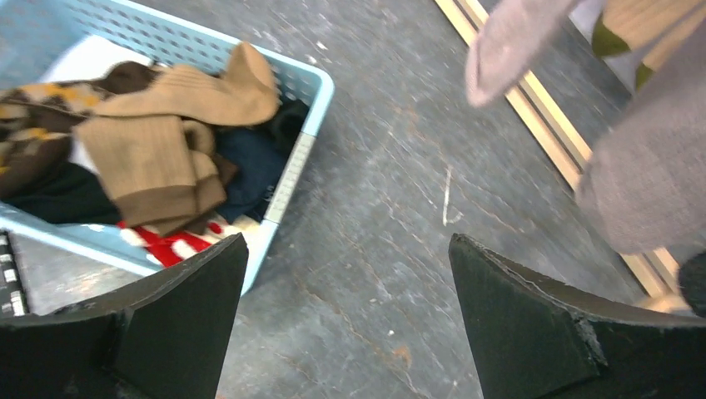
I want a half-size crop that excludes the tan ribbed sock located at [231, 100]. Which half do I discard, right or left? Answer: left
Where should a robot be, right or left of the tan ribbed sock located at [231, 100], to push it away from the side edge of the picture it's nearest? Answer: left
